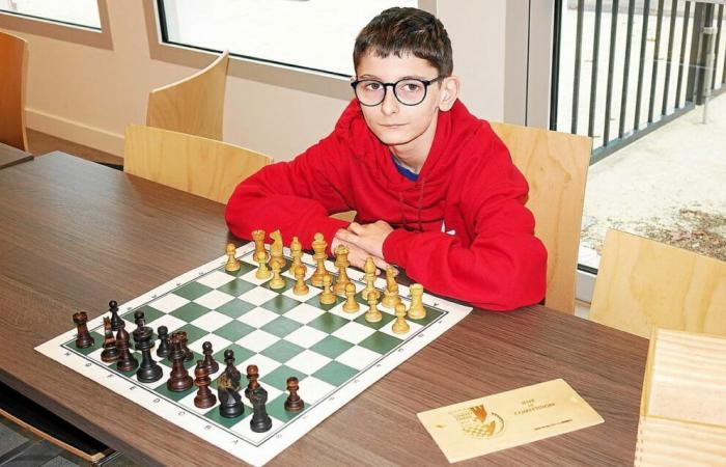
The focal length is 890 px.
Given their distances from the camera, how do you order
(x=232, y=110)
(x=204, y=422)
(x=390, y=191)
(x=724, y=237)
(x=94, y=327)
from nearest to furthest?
(x=204, y=422), (x=94, y=327), (x=390, y=191), (x=724, y=237), (x=232, y=110)

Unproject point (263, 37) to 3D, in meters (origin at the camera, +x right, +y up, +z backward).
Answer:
(-0.44, 0.86, -3.90)

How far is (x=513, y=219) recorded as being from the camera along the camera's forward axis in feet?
5.41

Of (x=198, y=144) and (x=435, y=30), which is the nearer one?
(x=435, y=30)

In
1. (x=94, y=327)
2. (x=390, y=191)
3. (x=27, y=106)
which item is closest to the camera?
(x=94, y=327)

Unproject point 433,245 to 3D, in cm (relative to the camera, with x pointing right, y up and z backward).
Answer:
(13, -2, -164)

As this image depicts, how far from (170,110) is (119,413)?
1351mm

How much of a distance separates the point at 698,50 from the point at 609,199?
0.58 m

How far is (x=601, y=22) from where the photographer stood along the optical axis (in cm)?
285

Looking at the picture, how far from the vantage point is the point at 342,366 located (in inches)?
55.9

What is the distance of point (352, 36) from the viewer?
11.6 feet

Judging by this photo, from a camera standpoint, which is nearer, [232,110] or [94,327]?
[94,327]

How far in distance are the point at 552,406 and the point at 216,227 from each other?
92cm

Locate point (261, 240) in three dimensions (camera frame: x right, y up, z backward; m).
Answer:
(-0.20, -0.01, -1.78)

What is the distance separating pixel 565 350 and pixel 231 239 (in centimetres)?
78

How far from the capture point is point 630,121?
2.94 metres

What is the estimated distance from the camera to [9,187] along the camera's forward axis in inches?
86.8

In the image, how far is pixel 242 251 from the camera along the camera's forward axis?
1832 millimetres

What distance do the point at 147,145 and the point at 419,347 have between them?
3.61 feet

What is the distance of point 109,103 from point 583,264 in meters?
2.73

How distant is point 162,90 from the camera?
249cm

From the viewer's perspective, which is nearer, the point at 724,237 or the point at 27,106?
the point at 724,237

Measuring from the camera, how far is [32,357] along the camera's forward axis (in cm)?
149
